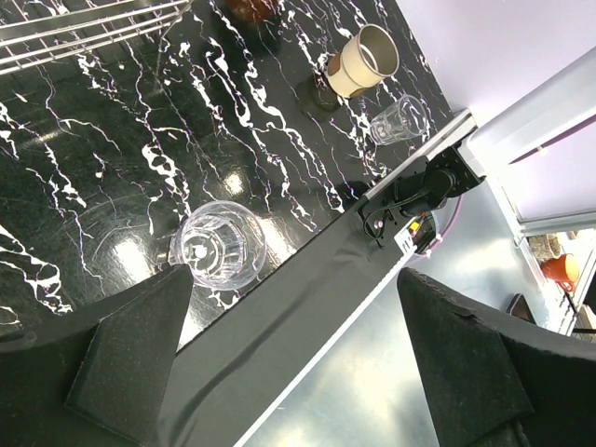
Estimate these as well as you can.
Guess how far point (475,47) is from the lens.

68.9 cm

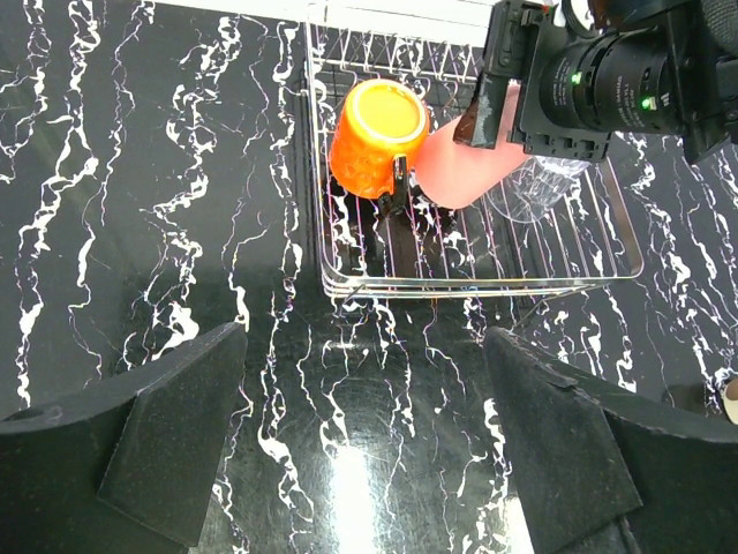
Guess how far point (383,383) is from the lens.

43.7 cm

